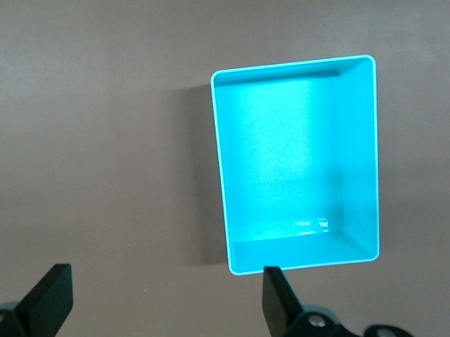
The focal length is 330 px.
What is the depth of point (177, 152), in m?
0.594
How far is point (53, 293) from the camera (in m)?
0.130
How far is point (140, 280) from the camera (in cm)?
62.9
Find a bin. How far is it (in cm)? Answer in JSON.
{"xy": [359, 153], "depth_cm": 53.8}
